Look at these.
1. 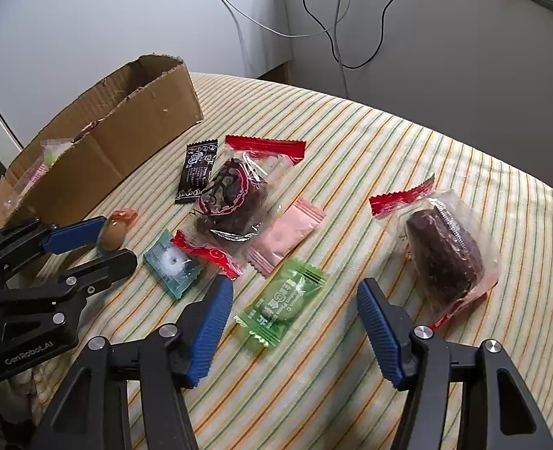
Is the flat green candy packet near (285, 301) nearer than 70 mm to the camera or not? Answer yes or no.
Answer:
No
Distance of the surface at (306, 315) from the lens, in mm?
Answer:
120 mm
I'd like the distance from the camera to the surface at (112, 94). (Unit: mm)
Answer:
263 mm
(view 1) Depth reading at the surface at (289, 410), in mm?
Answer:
95 mm
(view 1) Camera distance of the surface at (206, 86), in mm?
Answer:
274 mm
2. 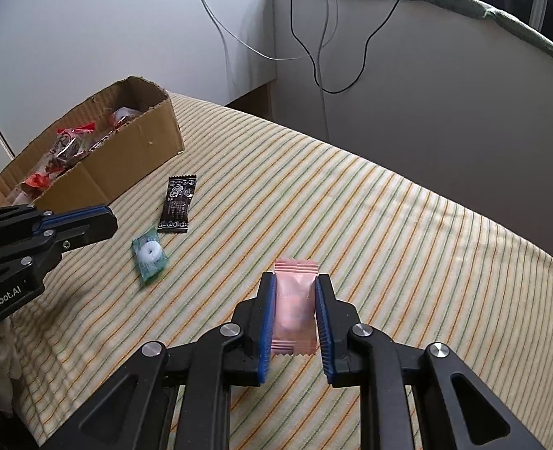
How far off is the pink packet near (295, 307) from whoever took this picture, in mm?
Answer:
120 mm
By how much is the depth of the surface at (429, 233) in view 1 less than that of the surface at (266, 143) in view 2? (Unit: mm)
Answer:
144 mm
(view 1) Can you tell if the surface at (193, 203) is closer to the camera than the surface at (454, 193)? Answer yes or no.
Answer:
No
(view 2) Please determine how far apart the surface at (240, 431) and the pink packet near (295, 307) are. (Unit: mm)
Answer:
86 mm
